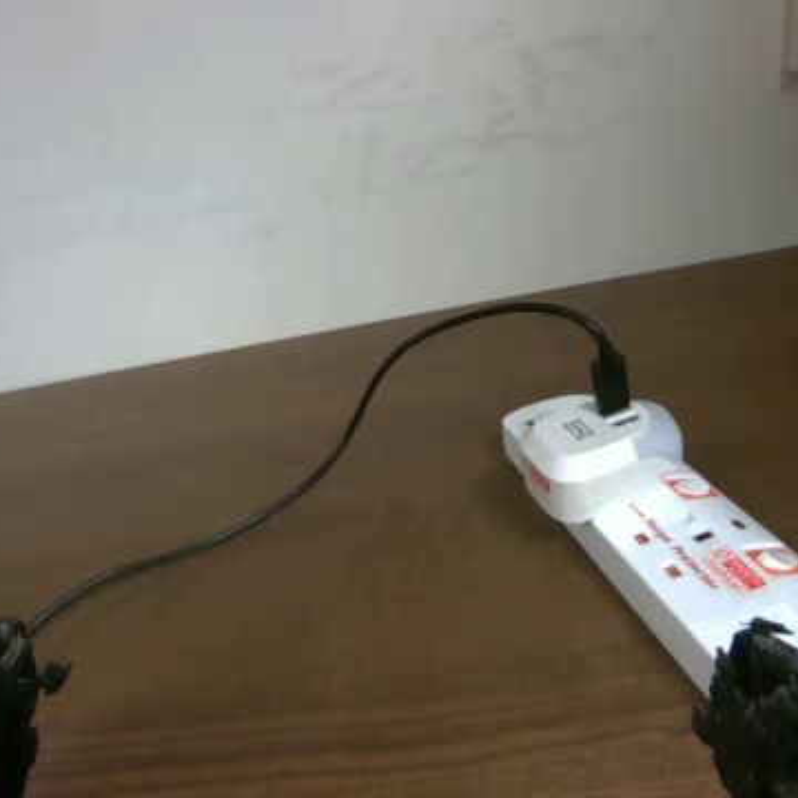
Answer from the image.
From the hand's current position, the socket at column 690, row 544 is to the right.
Measured against the claw, the charger at column 595, row 433 lies right.
From where the picture was taken, the charger at column 595, row 433 is about 33.0 centimetres away.
Looking through the camera, the socket at column 690, row 544 is about 30.1 centimetres away.
